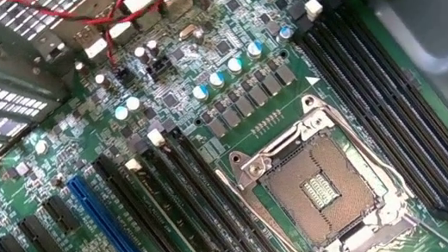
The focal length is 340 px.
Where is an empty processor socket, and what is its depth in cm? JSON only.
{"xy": [322, 187], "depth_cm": 20.8}
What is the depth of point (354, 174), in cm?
20.6
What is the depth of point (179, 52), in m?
0.211
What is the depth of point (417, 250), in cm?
20.6
